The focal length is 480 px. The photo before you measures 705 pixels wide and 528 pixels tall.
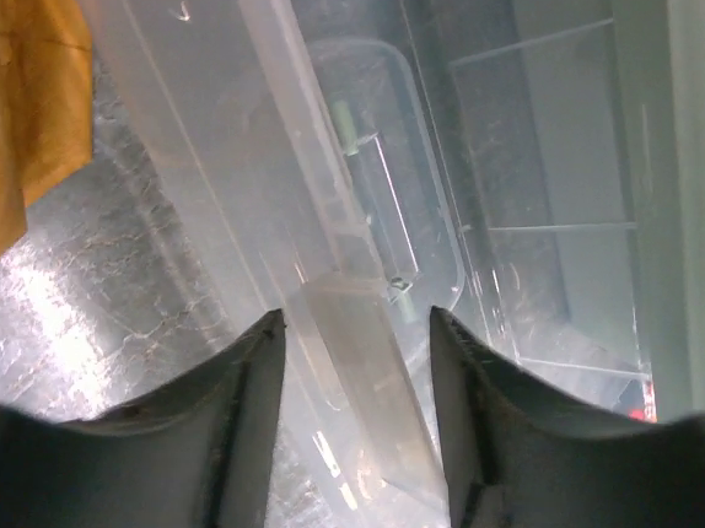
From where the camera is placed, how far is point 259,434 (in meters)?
0.108

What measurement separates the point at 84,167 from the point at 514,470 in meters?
0.237

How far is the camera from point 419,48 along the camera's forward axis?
0.296m

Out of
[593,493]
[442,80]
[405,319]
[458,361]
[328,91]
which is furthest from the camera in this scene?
[405,319]

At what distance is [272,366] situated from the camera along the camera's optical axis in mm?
122

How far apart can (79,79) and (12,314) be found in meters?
0.116

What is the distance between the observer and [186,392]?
0.282ft

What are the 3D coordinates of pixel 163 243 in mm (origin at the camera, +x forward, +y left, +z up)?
(256, 100, 11)

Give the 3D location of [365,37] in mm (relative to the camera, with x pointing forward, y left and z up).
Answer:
(279, -8, 133)

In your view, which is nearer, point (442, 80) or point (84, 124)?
point (84, 124)

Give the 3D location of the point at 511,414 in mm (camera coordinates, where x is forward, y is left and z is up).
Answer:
(72, -24, -23)

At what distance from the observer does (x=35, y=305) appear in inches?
9.29

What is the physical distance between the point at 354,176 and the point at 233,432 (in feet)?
0.746

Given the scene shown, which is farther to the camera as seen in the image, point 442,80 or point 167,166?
point 442,80

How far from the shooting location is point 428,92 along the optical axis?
306mm

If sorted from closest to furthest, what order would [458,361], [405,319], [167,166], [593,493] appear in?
1. [593,493]
2. [458,361]
3. [167,166]
4. [405,319]

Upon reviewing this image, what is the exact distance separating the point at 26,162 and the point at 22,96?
27 millimetres

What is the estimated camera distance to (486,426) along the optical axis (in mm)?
81

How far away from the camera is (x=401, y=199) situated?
0.314m

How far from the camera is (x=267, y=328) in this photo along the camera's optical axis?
0.126 metres

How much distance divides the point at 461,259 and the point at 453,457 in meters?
0.249

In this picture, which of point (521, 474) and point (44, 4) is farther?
point (44, 4)
